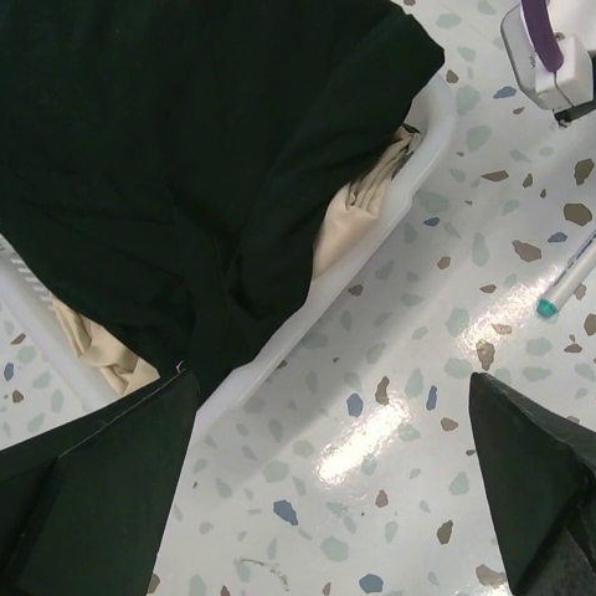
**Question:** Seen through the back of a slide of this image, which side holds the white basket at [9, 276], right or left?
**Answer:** right

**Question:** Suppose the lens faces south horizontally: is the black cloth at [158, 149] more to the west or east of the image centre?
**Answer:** east

